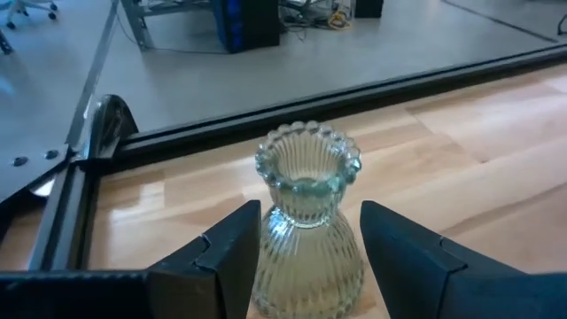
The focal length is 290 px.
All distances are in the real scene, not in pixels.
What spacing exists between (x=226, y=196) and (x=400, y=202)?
0.403 feet

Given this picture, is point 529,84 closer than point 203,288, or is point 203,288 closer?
point 203,288

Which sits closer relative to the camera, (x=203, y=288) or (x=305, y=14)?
(x=203, y=288)

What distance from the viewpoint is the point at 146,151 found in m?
0.228

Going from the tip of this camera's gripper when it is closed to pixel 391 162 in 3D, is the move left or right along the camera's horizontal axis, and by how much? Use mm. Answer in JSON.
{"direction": "right", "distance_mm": 73}

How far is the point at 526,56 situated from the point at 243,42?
241.1 centimetres

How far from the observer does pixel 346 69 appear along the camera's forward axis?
85.50 inches

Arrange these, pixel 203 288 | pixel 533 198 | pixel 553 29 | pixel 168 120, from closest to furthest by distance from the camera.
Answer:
1. pixel 203 288
2. pixel 533 198
3. pixel 168 120
4. pixel 553 29

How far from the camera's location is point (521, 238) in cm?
17.6

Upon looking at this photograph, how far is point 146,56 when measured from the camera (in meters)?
2.409

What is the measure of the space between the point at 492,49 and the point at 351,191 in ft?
9.337

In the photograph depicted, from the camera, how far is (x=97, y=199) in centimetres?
20.6

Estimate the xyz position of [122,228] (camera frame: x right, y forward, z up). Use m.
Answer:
(-0.109, 0.190, -0.044)

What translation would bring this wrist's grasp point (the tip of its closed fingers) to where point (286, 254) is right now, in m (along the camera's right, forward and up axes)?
(-0.010, 0.008, -0.019)

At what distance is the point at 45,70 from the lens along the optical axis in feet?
7.399

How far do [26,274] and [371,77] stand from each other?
2228 mm

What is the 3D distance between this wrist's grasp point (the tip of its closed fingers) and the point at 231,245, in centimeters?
4.6

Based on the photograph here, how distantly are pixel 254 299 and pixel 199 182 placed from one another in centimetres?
10.2

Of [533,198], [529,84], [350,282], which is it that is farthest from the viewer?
[529,84]

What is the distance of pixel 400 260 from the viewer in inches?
3.03

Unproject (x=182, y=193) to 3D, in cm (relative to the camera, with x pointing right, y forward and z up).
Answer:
(-7.6, 21.0, -2.3)

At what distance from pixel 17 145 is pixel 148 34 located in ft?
5.386

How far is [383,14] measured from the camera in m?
2.995

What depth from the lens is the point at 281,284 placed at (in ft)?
0.407

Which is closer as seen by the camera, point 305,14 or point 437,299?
point 437,299

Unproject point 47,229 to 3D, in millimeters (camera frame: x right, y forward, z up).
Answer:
(-139, 165, -39)

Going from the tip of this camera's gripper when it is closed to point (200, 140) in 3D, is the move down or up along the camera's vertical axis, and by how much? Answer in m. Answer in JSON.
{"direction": "up", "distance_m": 0.038}
